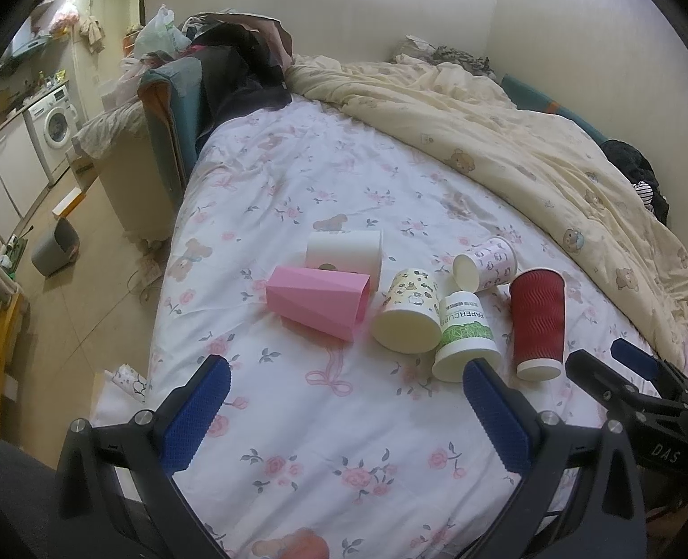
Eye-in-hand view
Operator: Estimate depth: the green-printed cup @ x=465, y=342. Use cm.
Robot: approximately 23.3 centimeters
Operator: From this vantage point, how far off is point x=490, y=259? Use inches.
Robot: approximately 12.3 inches
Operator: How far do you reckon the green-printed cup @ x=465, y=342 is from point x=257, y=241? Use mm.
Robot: approximately 270 millimeters
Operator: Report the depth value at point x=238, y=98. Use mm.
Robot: approximately 705 millimeters
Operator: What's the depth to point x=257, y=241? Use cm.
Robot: approximately 33.9 centimeters
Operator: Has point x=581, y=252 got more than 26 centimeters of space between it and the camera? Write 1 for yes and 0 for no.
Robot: 1
